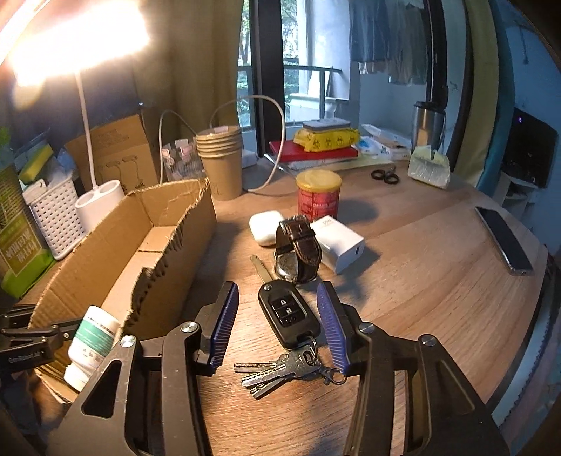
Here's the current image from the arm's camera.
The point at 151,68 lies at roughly 28.1 centimetres from the camera.
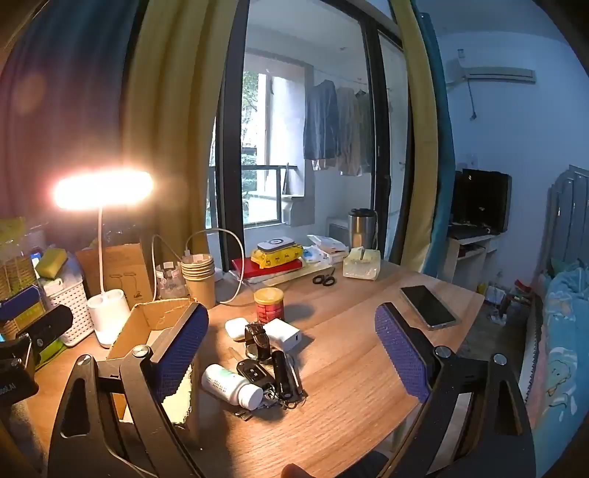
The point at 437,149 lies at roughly 91.3 centimetres from the camera.
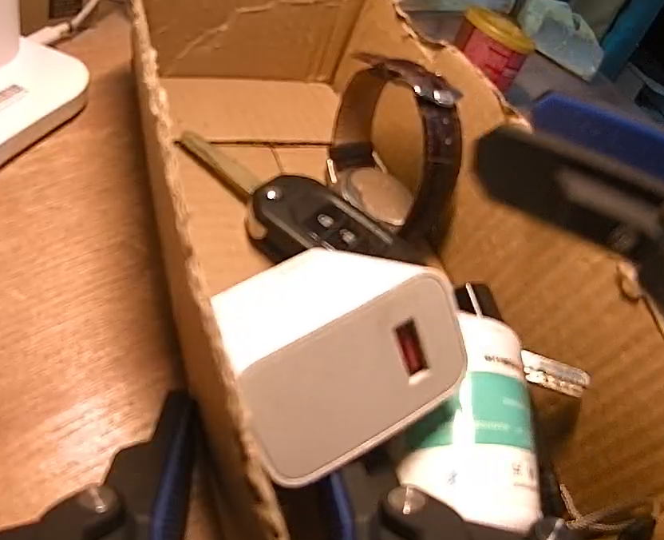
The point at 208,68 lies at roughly 22.6 centimetres from the camera.
